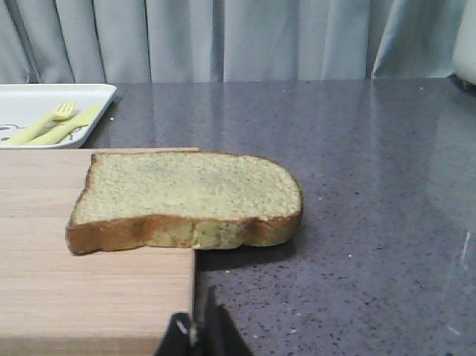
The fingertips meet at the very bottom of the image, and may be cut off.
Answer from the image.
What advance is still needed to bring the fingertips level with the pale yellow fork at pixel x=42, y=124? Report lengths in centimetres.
I'd say 40.5 centimetres.
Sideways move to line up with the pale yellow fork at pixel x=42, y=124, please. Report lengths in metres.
Looks like 0.165 metres left.
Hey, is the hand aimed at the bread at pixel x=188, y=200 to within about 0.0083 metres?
No.
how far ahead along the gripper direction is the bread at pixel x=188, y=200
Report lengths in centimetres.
Approx. 17.1 centimetres.
